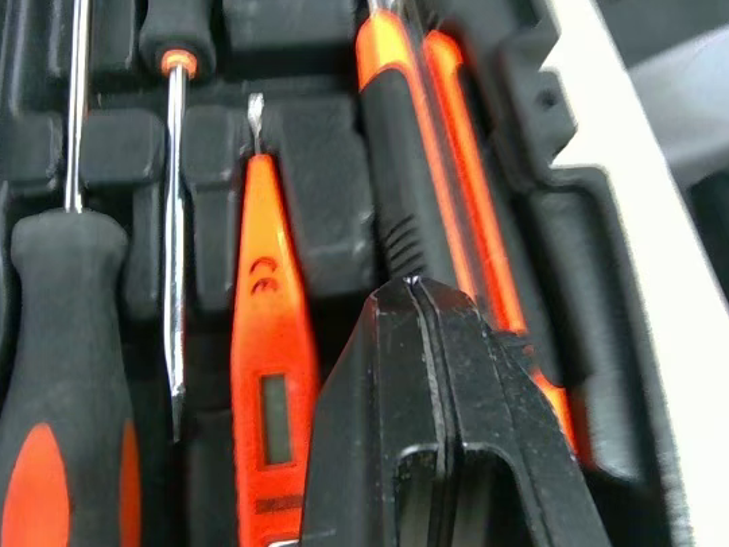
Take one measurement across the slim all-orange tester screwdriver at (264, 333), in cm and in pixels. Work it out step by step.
Physical span ≈ 1.6 cm
Opposite edges: (233, 333), (311, 333)
Span in pixels = 311 − 233 = 78 px
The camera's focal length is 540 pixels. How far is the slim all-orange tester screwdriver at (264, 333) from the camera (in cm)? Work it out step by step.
Depth = focal length × physical span ÷ span in pixels = 540 × 1.6 ÷ 78 = 11.1 cm
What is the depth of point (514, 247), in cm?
12.1
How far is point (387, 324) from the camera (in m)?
0.075
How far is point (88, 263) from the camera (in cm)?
10.8
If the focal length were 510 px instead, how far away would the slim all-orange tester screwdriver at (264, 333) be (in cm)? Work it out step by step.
Depth = focal length × physical span ÷ span in pixels = 510 × 1.6 ÷ 78 = 10.5 cm
